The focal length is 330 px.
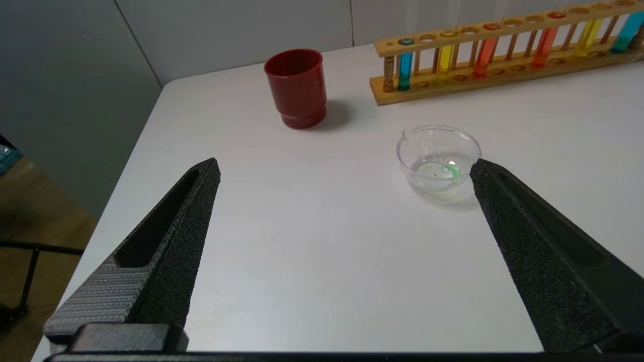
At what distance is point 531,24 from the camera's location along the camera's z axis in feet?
1.411

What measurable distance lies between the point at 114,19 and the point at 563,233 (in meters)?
0.718

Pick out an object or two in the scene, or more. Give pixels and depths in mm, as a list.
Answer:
- green trace (454, 171): 384 mm

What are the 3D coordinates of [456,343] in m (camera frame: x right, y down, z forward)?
(0.111, 0.133, 0.259)

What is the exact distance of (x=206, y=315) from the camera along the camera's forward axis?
0.306 meters

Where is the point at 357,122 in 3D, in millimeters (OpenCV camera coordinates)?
(57, -82, 476)

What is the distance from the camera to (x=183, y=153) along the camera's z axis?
48.0 cm

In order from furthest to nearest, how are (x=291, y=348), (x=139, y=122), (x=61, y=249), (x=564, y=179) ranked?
(x=61, y=249)
(x=139, y=122)
(x=564, y=179)
(x=291, y=348)

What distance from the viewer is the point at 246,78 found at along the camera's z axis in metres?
0.611

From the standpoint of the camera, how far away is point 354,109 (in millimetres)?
499

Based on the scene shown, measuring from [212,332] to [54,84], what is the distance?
66.8 centimetres

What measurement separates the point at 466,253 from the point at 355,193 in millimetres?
133

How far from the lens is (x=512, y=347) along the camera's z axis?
25.1 cm

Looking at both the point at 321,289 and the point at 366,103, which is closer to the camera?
the point at 321,289

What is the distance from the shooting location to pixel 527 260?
0.091 metres

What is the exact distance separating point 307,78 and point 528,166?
28.8cm

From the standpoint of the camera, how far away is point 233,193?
0.409 metres

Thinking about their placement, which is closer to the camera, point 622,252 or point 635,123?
point 622,252
